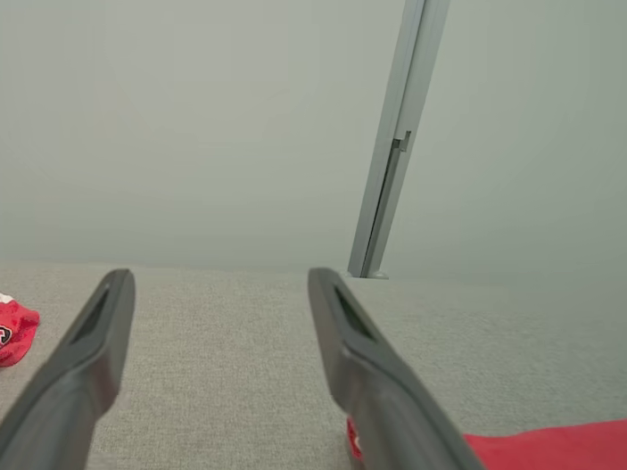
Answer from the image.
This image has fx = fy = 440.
Can you tell how far the surface at 556,94 is from the camera? In cm, please. 81.1
So how far away from us is the surface at 289,2 in this picture? In cm, please. 64.3
Tell me how far into the scene the surface at 433,243 sits, measured from the camera. In cm, please. 88.3
Checking: how far is the surface at 617,239 from my camera right now? In cm, please. 96.3
closer one? the surface at 600,350 / the surface at 601,261 surface at 600,350
Checking: how far is the surface at 242,343 from my camera right now? In cm, please. 35.5
